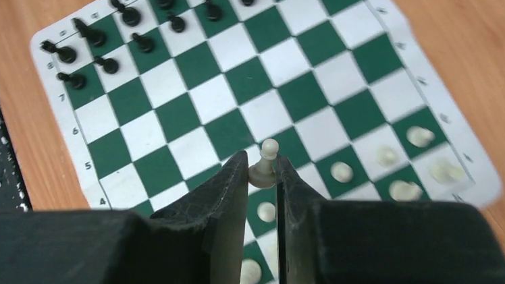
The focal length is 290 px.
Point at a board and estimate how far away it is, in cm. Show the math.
Location: (306, 73)
Endpoints: (45, 92), (443, 83)
Apparent size = √((443 − 45)² + (92 − 83)²) = 398 px
Real size ≈ 37.7 cm
Distance = focal length × real size ÷ apparent size = 290 × 37.7 ÷ 398 = 27.5 cm
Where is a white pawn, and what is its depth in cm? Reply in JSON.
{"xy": [260, 171], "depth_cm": 14.5}
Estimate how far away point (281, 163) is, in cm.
12.6
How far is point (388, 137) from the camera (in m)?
0.250
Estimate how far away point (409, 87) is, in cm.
25.3
